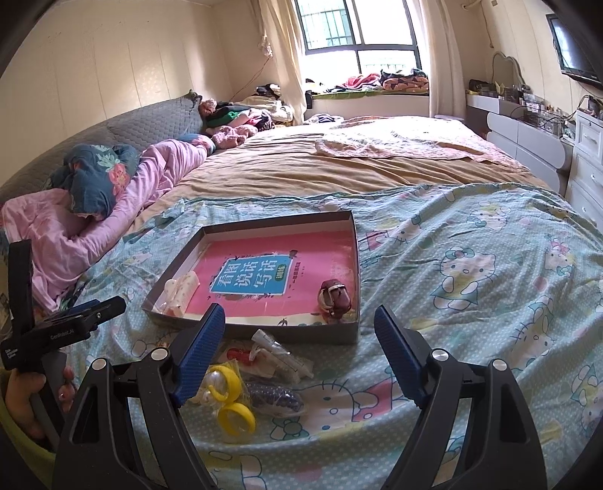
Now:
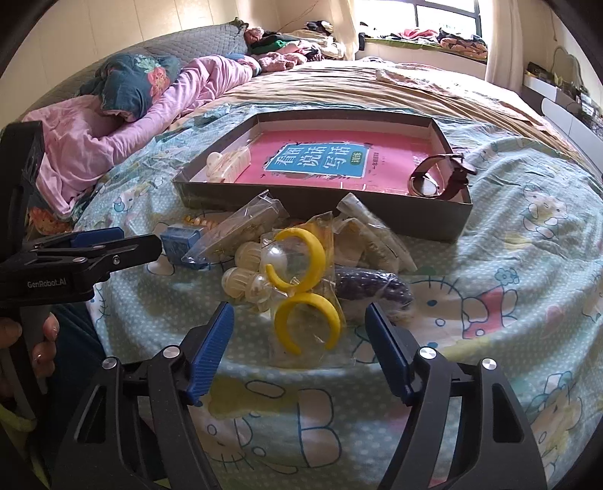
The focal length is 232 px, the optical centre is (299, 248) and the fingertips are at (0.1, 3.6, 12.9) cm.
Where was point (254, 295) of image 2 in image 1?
[206, 402]
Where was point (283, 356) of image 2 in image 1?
[228, 437]
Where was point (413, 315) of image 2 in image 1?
[307, 412]
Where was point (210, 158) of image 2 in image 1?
[167, 285]
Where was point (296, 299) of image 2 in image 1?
[226, 408]
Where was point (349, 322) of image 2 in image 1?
[268, 416]
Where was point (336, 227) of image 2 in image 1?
[252, 355]
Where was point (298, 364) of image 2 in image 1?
[238, 441]
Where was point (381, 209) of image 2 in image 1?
[287, 334]
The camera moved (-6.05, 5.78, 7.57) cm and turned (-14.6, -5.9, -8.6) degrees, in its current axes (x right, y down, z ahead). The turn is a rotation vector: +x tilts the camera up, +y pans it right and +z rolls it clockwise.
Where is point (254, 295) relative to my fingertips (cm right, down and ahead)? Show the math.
In image 1: (206, 402)
Lens distortion: too large to triangulate
Estimated depth ≈ 13.9 cm
Right of the camera = (x − centre x) × depth / focal length = (254 − 299) × 13.9 / 232 = -2.7 cm
Down from the camera = (y − centre y) × depth / focal length = (295 − 248) × 13.9 / 232 = 2.8 cm
From the fingertips = (right, down, depth) − fingertips = (-2.7, 2.8, 13.9) − (0.1, 3.6, 12.9) = (-2.8, -0.8, 1.0) cm
Between the fingers? maybe
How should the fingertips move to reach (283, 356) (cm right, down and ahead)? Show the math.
In image 1: (228, 437)
Lens distortion: too large to triangulate
Estimated depth ≈ 12.3 cm
Right of the camera ≈ -0.9 cm
Down from the camera ≈ 6.2 cm
From the fingertips = (right, down, depth) − fingertips = (-0.9, 6.2, 12.3) − (0.1, 3.6, 12.9) = (-1.0, 2.6, -0.6) cm
Between the fingers? no
